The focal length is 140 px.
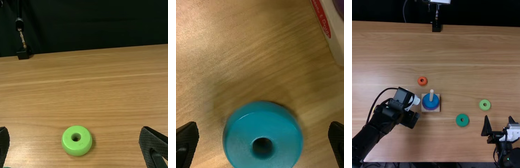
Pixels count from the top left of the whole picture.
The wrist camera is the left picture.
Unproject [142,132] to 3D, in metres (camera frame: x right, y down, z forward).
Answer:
(0.039, 0.032, 0.093)

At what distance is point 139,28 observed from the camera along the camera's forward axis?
0.662 meters

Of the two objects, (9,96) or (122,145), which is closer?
(122,145)

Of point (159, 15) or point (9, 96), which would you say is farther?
point (159, 15)

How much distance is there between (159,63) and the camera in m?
0.477

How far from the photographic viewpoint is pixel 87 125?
27.8cm

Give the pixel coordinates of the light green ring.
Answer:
[77,147]

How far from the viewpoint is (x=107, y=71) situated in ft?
1.473

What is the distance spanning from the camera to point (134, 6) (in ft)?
2.001

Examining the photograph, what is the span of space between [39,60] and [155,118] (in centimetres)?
44.9

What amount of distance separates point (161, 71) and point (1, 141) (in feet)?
1.514

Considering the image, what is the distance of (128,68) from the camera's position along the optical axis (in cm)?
46.0

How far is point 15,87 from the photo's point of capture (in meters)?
0.401

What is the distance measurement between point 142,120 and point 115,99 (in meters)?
0.076

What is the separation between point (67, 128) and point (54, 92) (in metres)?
0.126

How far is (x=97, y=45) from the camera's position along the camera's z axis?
70.5cm

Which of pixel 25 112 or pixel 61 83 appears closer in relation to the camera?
pixel 25 112

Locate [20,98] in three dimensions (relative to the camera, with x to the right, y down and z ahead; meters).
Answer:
(-0.174, 0.040, 0.356)
